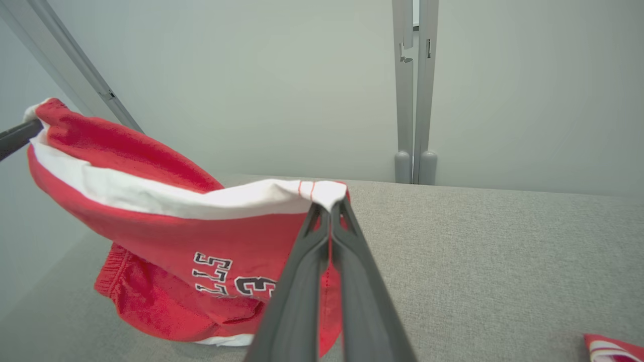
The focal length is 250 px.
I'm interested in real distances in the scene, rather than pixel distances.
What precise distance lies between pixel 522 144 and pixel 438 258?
0.433m

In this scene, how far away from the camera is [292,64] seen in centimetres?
58.9

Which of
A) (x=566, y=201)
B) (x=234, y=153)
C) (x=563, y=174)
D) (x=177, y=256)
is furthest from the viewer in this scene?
(x=234, y=153)

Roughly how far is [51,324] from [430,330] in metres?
0.510

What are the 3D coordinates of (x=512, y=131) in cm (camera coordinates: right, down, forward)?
(41.3, -10.4, 52.9)

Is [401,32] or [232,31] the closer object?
[401,32]

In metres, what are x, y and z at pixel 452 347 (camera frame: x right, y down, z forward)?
(0.117, 0.151, 0.219)

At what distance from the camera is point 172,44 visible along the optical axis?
65.4 cm

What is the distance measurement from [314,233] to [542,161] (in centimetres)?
68.5

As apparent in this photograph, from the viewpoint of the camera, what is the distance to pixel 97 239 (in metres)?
0.452

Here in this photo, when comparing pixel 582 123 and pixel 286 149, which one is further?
pixel 286 149

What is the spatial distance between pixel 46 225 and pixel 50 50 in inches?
21.39

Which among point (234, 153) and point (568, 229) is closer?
point (568, 229)

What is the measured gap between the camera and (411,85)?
0.536 m

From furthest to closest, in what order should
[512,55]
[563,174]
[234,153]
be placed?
1. [234,153]
2. [563,174]
3. [512,55]

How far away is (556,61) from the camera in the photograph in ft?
1.388

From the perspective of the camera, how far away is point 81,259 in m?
0.422

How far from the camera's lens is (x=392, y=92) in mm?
560

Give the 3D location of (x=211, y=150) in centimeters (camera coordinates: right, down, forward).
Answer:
(-39.6, -10.7, 89.1)

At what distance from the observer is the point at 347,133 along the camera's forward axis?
668 mm

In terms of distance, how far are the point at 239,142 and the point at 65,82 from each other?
1.886 ft

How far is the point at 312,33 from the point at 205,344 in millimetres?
567

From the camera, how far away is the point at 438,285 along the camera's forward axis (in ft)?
0.859
